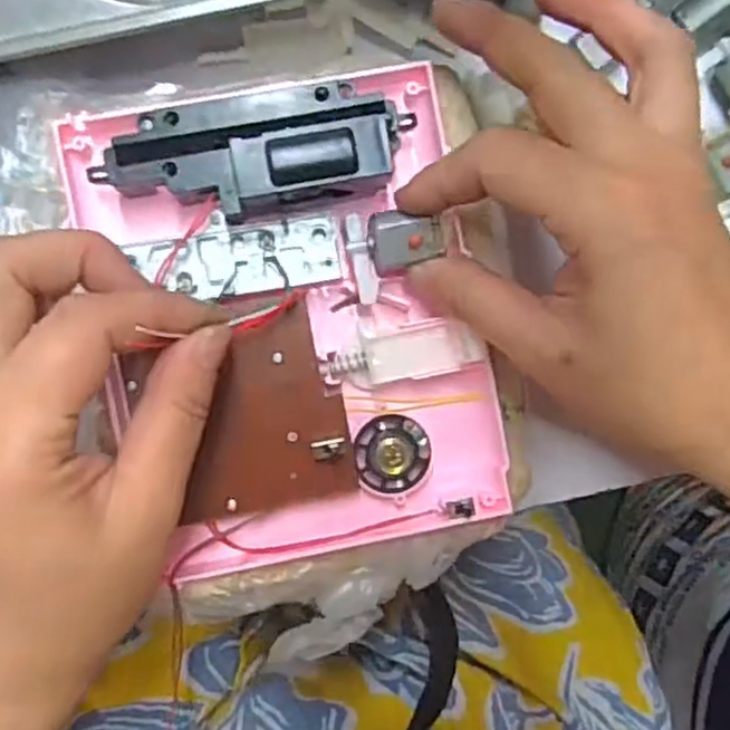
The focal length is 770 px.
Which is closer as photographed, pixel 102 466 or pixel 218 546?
pixel 102 466

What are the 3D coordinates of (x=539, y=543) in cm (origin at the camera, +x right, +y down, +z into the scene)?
(9.5, 9.7, 41.8)

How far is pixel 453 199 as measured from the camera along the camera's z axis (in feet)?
0.780

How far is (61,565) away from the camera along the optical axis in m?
0.200

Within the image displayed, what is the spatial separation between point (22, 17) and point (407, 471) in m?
0.202

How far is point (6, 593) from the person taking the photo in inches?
7.80

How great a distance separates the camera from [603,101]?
22.5 centimetres

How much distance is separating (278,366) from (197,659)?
179mm

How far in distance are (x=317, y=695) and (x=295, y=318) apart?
18.9 cm

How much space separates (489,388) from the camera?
27.4 centimetres

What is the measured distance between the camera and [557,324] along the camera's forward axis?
23.0 cm

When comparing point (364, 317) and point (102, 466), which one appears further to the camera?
point (364, 317)

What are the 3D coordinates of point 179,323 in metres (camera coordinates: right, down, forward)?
(-0.053, -0.012, 0.220)

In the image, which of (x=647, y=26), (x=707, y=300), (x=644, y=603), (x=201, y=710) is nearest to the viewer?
(x=707, y=300)

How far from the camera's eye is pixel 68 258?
0.701ft

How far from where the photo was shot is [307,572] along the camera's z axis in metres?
0.277

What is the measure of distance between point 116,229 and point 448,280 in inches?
4.65

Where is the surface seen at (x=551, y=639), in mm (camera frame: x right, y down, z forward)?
(96, 141, 396)

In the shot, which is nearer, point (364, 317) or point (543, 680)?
point (364, 317)

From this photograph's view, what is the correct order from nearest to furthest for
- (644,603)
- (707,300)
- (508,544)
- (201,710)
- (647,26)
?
(707,300), (647,26), (201,710), (508,544), (644,603)

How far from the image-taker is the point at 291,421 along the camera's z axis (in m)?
0.273

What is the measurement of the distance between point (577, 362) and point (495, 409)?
0.055 metres

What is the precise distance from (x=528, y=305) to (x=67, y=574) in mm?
152
